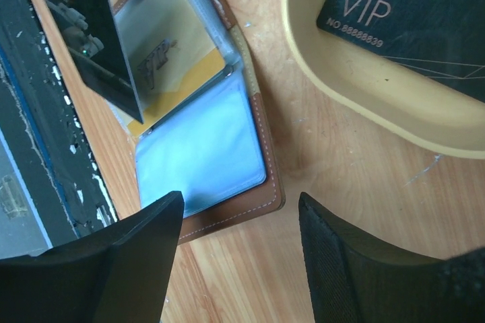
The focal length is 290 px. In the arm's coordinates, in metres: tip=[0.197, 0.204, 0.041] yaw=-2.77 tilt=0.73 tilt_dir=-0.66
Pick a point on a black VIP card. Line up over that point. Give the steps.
Black VIP card: pixel (465, 42)
Going straight down, the gripper lands at: (237, 197)
Offset right in the picture ≈ 0.088 m
Offset up in the picture ≈ 0.072 m
Picture right, in the arm's axes = (cos(yaw), sin(yaw)) = (cos(-2.77), sin(-2.77)) = (-0.932, -0.363)
Picture up, in the arm's axes = (-sin(yaw), cos(yaw)) = (0.363, -0.932)
Move = offset right * picture right + offset up * picture up = 0.088 * (-0.932, -0.363) + 0.072 * (0.363, -0.932) = (-0.056, -0.099) m
Target = tip + move = (0.197, 0.204) + (-0.056, -0.099) = (0.141, 0.105) m
Length of the move = sqrt((-0.056)^2 + (-0.099)^2) = 0.114 m
Lined up before moving (within 0.02 m)? 0.114 >= 0.02, so no
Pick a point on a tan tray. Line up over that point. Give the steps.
Tan tray: pixel (443, 120)
Going straight down, the gripper lands at: (237, 197)
Offset right in the picture ≈ 0.088 m
Offset up in the picture ≈ 0.042 m
Picture right, in the arm's axes = (cos(yaw), sin(yaw)) = (cos(-2.77), sin(-2.77)) = (-0.932, -0.363)
Picture up, in the arm's axes = (-sin(yaw), cos(yaw)) = (0.363, -0.932)
Move = offset right * picture right + offset up * picture up = 0.088 * (-0.932, -0.363) + 0.042 * (0.363, -0.932) = (-0.067, -0.071) m
Target = tip + move = (0.197, 0.204) + (-0.067, -0.071) = (0.130, 0.133) m
Length of the move = sqrt((-0.067)^2 + (-0.071)^2) = 0.098 m
Lined up before moving (within 0.02 m)? 0.098 >= 0.02, so no
